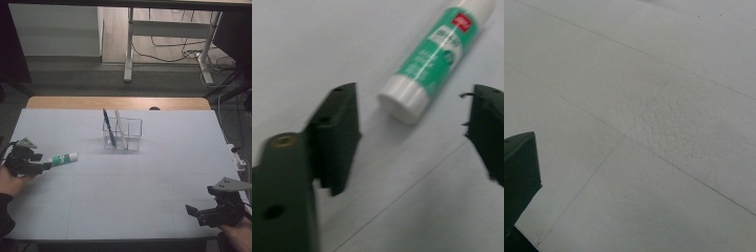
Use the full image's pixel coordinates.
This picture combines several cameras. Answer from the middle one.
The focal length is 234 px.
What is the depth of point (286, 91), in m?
0.14
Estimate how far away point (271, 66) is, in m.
0.14
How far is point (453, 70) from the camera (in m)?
0.15
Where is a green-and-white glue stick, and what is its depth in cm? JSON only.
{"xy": [437, 54], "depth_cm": 12.6}
